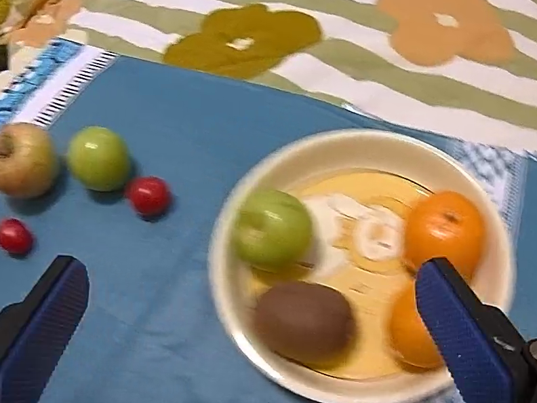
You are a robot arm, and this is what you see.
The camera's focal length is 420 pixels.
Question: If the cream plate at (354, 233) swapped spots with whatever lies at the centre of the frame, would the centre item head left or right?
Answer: Right

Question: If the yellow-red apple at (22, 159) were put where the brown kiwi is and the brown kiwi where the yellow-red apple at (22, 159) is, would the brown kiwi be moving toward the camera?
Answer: No

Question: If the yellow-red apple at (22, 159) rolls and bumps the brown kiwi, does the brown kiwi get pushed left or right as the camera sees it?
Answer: Right

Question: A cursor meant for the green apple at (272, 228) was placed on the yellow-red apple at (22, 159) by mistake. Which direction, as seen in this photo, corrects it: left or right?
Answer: Right

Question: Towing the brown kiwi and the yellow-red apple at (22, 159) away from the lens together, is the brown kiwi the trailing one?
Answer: Yes

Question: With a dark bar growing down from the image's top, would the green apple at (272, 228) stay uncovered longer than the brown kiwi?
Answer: No

